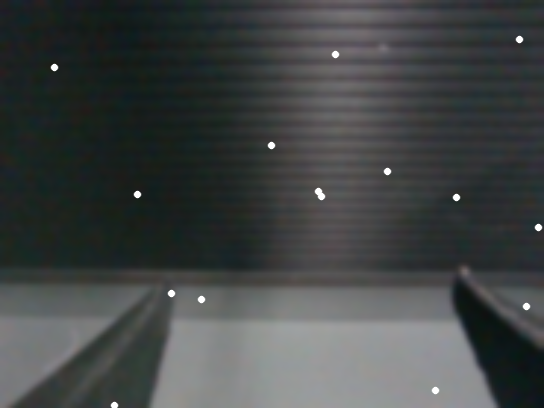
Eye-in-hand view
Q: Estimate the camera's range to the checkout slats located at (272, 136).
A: 0.535 m
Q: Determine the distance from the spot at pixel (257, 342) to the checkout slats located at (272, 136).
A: 0.428 m
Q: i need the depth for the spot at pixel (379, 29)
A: 0.471 m
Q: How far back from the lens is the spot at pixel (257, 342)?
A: 0.704 m
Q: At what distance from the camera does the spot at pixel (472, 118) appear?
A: 0.523 m
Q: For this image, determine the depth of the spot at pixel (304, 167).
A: 0.559 m
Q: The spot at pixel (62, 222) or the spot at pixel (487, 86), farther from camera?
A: the spot at pixel (62, 222)
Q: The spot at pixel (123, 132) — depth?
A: 0.528 m
